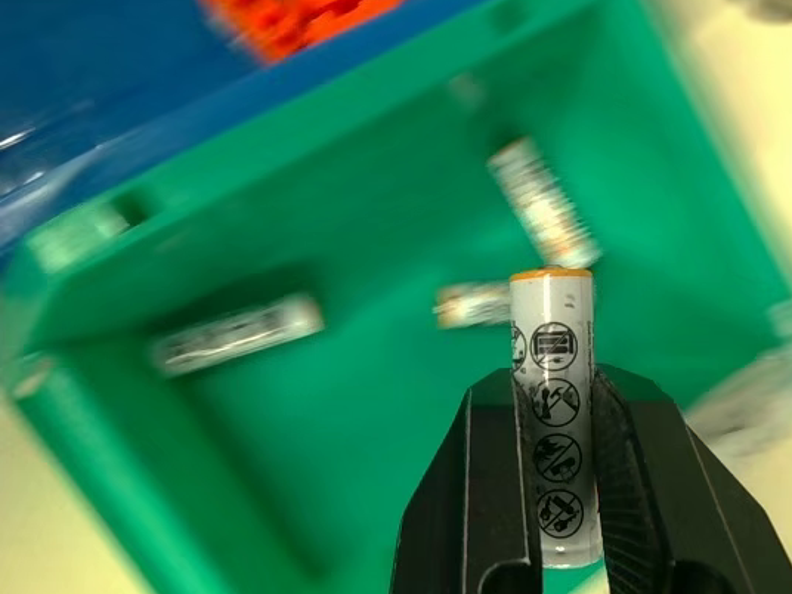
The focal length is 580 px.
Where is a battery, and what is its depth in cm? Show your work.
Position in the image: (553, 299)
Edge pixels: (551, 268), (560, 566)
Apparent size = √((560 - 551)² + (566 - 268)²) = 298 px
True size ≈ 4.6 cm
Depth = focal length · true size / apparent size = 580 · 4.6 / 298 = 9.0 cm
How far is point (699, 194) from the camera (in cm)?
15.2
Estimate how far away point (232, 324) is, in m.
0.174
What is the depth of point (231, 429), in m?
0.181
